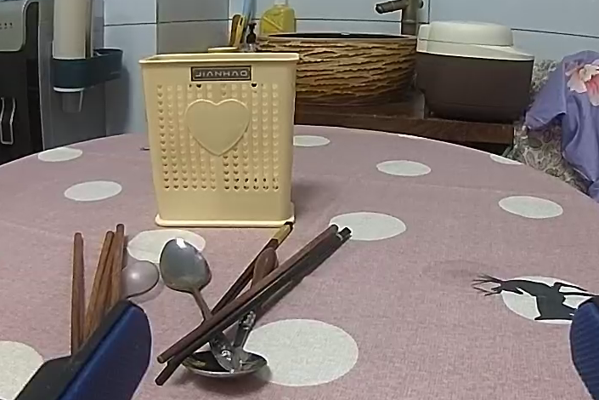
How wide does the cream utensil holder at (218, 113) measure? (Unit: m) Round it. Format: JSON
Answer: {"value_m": 0.13}
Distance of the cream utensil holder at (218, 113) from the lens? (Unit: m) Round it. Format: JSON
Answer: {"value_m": 0.45}
